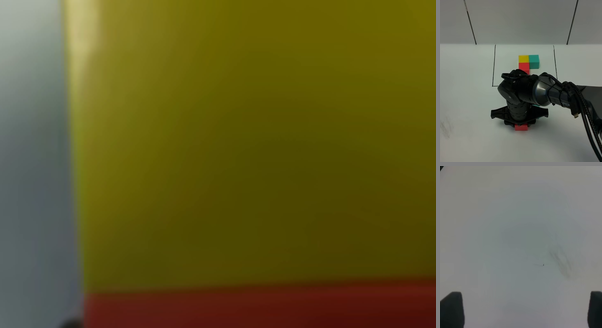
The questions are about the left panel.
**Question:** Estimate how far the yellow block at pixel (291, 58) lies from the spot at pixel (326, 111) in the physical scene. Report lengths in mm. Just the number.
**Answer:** 7

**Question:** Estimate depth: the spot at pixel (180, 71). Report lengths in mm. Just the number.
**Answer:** 87

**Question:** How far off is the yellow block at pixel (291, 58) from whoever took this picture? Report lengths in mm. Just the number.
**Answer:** 87

